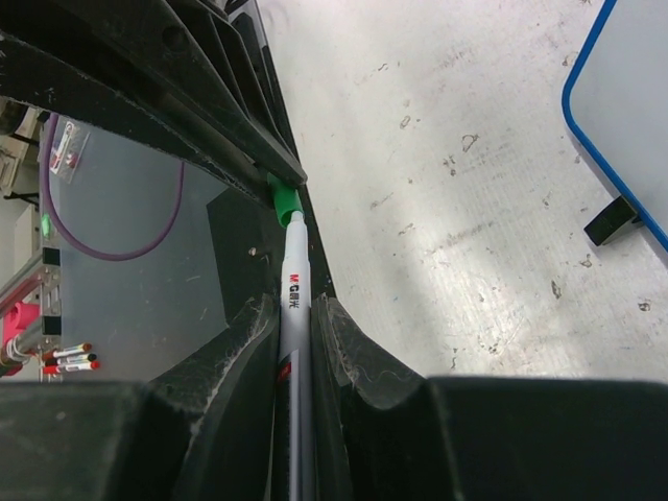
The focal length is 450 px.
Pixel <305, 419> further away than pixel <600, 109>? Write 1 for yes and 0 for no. 0
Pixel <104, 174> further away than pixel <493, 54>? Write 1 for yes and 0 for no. 1
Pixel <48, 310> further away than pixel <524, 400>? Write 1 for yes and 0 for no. 1
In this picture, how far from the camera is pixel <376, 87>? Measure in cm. 40.0
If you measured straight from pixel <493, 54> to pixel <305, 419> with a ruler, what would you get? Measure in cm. 32.5
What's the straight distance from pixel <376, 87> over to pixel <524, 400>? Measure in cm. 39.9
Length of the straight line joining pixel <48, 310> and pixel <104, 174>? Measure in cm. 24.2
